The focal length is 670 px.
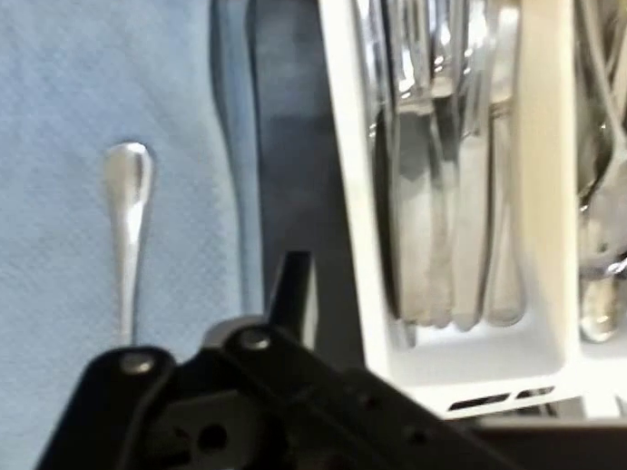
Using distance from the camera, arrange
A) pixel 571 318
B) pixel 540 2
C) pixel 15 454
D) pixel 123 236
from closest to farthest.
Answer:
pixel 540 2
pixel 571 318
pixel 123 236
pixel 15 454

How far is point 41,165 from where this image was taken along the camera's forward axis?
12.47 inches

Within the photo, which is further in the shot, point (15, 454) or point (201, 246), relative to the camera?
point (15, 454)

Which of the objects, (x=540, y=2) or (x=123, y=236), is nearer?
(x=540, y=2)

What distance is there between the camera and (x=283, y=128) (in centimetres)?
32.1

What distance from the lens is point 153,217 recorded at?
32.4cm

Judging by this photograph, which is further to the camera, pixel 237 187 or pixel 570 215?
pixel 237 187

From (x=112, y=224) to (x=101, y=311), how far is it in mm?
46

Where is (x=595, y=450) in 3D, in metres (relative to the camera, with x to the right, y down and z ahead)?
(0.039, 0.030, 0.089)

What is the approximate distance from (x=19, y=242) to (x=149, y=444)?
258mm

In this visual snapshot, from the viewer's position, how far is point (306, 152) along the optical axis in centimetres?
32.4

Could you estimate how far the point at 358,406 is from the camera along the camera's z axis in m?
0.092

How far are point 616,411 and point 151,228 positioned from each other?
0.260 m

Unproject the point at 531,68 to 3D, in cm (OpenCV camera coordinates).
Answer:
(10.0, -7.6, 29.5)

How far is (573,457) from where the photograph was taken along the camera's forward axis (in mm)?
88

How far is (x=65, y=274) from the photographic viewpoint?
1.092 ft

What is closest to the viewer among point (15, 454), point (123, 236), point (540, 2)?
point (540, 2)

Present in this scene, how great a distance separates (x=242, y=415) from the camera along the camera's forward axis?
0.385ft

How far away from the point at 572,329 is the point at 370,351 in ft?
0.313

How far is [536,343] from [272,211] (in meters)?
0.148

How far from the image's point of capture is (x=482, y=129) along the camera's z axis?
0.311 metres

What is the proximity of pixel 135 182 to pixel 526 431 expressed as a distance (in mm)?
256

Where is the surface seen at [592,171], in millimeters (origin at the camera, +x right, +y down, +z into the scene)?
(136, -31, 312)
